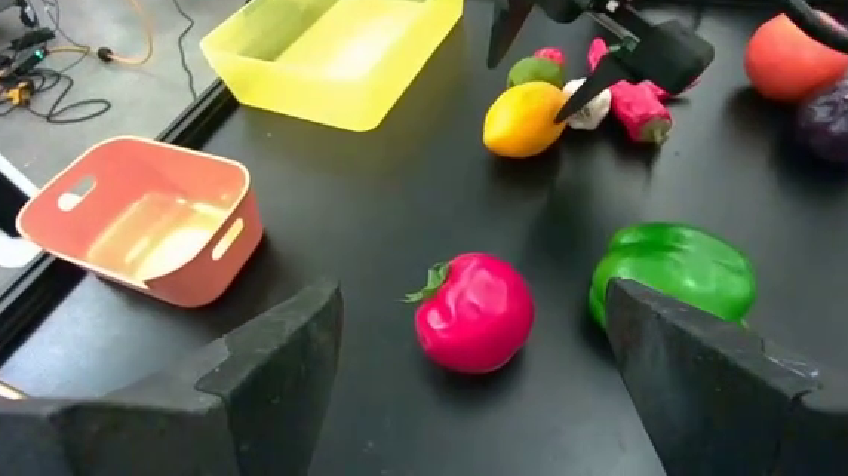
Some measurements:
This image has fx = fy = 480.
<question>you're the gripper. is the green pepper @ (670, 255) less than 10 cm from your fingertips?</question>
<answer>Nope.</answer>
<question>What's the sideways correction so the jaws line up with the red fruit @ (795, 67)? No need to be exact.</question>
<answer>28 cm to the right.</answer>
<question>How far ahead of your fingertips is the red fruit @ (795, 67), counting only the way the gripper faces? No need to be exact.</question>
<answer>30 cm.</answer>
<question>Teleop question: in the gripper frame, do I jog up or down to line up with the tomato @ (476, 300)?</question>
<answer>Down.</answer>
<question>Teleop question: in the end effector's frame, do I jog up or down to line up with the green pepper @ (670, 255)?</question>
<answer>Down.</answer>
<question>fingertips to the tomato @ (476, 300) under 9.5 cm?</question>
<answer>Nope.</answer>
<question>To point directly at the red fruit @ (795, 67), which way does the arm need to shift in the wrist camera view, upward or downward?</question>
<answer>Up.</answer>
